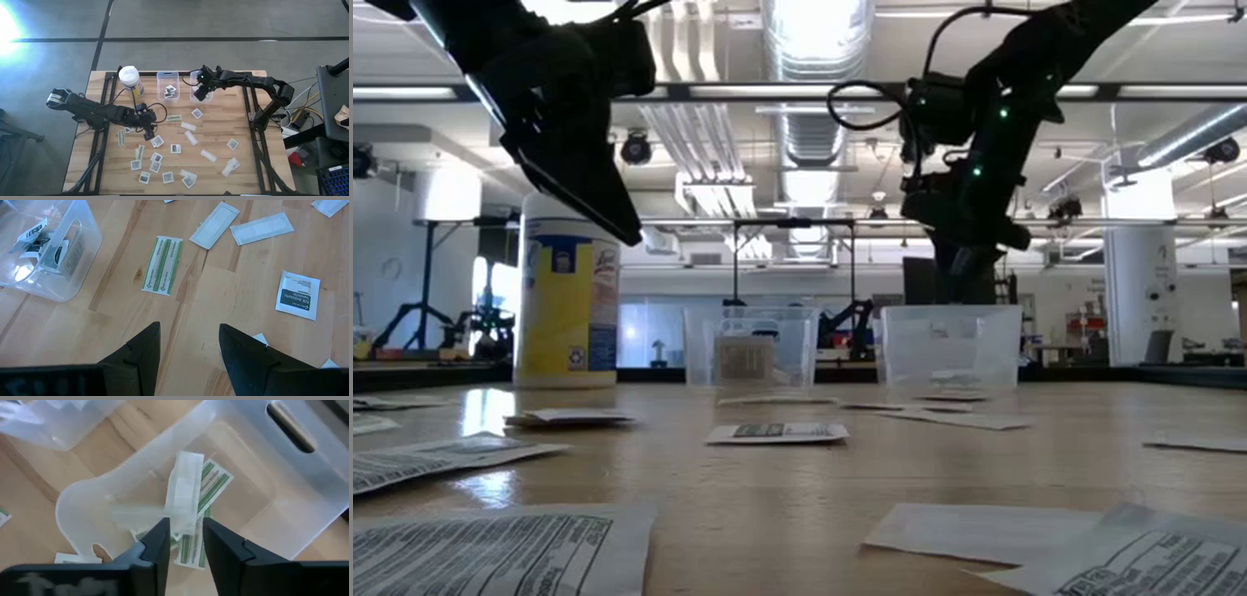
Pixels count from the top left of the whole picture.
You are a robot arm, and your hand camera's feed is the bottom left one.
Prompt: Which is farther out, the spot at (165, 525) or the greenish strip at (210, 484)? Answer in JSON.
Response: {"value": "greenish strip at (210, 484)"}

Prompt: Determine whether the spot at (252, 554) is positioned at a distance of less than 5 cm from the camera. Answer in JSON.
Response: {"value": false}

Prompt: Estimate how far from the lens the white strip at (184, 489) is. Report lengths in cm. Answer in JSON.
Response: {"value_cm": 18.8}

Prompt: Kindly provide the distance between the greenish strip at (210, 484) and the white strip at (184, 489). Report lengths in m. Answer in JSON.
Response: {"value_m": 0.028}

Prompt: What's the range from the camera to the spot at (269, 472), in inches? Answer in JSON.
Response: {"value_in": 8.3}

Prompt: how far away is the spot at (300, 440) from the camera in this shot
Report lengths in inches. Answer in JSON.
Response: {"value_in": 6.1}

